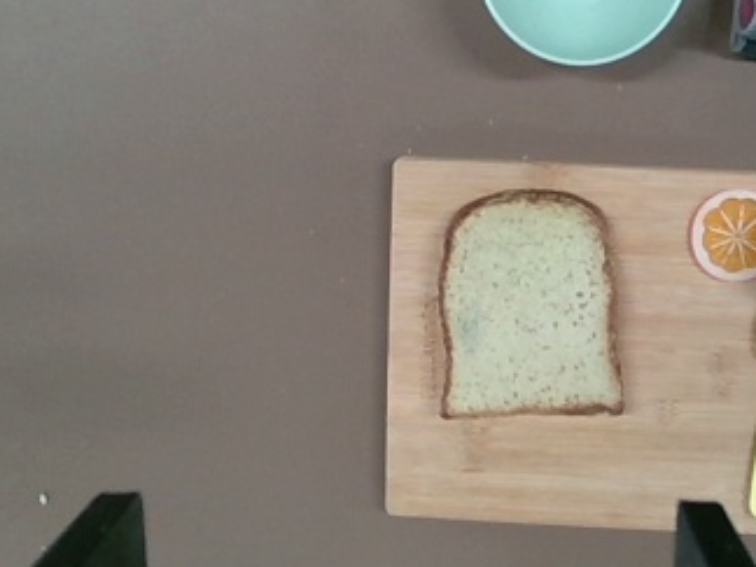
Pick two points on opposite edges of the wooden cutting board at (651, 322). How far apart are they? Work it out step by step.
Real span ≈ 23.8 cm
Edge pixels: (642, 528), (659, 169)
Span in the image = √((659 - 642)² + (528 - 169)²) = 359 px
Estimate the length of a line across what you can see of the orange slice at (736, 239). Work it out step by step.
Real span ≈ 5.7 cm
Edge pixels: (736, 190), (736, 281)
Span in the image = 281 - 190 = 91 px
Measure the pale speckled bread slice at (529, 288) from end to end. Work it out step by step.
Real span ≈ 14.4 cm
Edge pixels: (527, 189), (532, 411)
Span in the image = √((532 - 527)² + (411 - 189)²) = 222 px
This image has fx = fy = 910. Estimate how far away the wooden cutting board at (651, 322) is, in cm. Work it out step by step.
Distance = focal length × real span / span in the image = 910 × 23.8 / 359 = 60.3 cm
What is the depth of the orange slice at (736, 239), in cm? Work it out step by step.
Distance = focal length × real span / span in the image = 910 × 5.7 / 91 = 57.0 cm
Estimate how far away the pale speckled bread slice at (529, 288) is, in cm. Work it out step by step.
Distance = focal length × real span / span in the image = 910 × 14.4 / 222 = 59.0 cm
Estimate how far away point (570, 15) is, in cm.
54.6
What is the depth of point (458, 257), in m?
0.571
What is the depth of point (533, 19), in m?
0.538
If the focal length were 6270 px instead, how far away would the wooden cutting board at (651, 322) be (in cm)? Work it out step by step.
Distance = focal length × real span / span in the image = 6270 × 23.8 / 359 = 415.7 cm
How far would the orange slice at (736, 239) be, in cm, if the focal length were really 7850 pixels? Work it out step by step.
Distance = focal length × real span / span in the image = 7850 × 5.7 / 91 = 491.7 cm
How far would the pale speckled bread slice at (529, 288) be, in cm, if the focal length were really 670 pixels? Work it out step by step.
Distance = focal length × real span / span in the image = 670 × 14.4 / 222 = 43.5 cm
